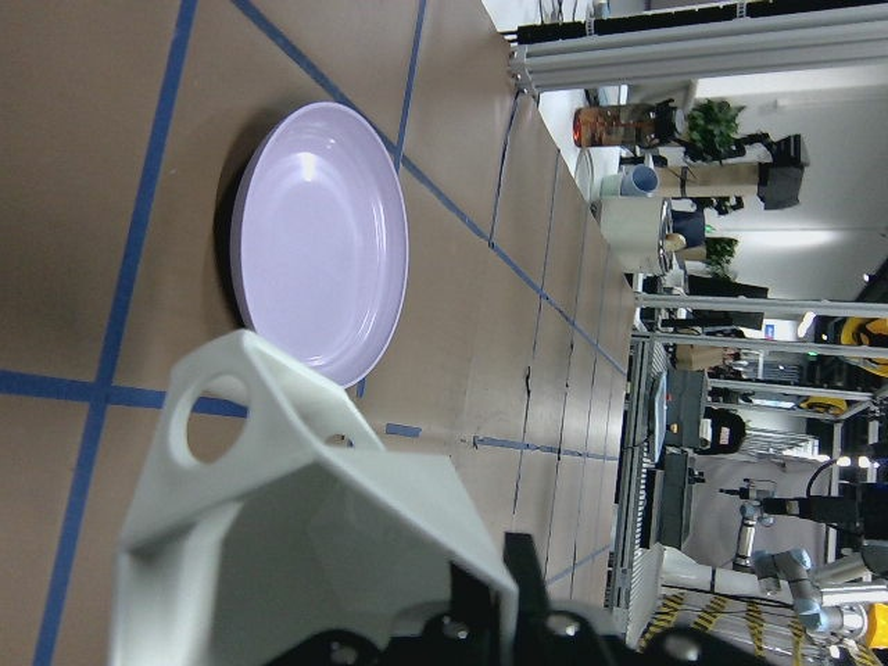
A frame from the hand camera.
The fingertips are 0.238 metres off the tabletop.
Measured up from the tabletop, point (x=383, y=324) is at 0.020 metres.
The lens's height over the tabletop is 0.289 metres.
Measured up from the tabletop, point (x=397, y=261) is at 0.021 metres.
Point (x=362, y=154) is 0.017 metres above the tabletop.
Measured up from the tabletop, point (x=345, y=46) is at 0.000 metres.
